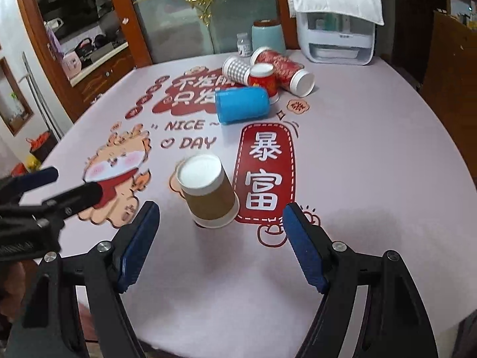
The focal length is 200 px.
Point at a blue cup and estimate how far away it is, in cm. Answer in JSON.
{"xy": [249, 102], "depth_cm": 38.0}
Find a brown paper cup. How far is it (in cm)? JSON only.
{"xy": [212, 199], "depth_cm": 22.9}
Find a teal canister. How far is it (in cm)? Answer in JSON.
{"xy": [267, 33], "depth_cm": 54.9}
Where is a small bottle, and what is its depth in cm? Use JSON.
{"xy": [243, 44], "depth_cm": 66.0}
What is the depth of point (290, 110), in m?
0.415
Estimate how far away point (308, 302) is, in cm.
17.1
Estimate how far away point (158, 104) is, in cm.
55.0
